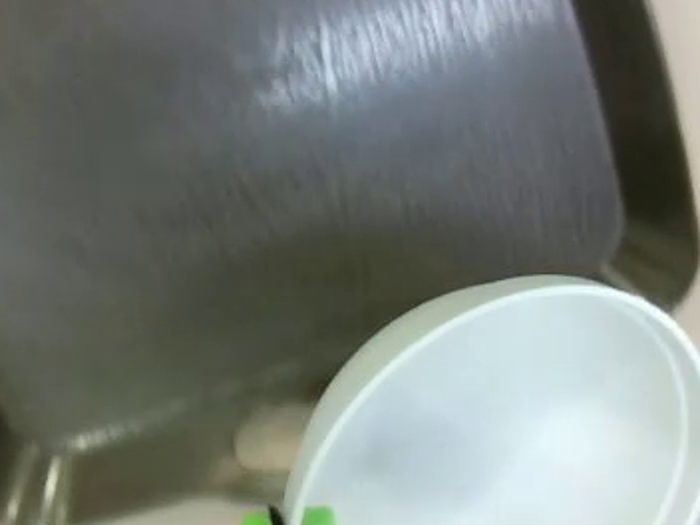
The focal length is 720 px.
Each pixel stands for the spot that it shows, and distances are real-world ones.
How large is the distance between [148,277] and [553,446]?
139 millimetres

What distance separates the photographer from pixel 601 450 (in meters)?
0.170

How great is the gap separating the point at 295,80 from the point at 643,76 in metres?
0.132

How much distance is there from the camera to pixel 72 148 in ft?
0.703

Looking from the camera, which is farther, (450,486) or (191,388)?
(191,388)

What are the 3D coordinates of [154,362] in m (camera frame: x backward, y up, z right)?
(-0.242, -0.035, -0.068)

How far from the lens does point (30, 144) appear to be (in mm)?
211

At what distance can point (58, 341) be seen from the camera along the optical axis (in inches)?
9.21

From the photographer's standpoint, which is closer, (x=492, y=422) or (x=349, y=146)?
(x=492, y=422)

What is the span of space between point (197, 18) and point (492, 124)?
0.348ft

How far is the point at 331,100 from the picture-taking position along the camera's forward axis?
0.229m

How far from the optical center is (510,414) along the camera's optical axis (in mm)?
166

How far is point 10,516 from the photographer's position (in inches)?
9.54

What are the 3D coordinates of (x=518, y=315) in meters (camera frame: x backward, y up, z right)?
(-0.153, -0.011, 0.036)

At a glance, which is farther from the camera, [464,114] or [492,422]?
[464,114]

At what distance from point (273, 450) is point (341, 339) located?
0.164 feet

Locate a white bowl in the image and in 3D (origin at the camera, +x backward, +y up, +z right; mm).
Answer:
[522, 466], at (-172, -50, 44)

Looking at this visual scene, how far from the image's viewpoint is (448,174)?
0.813 ft
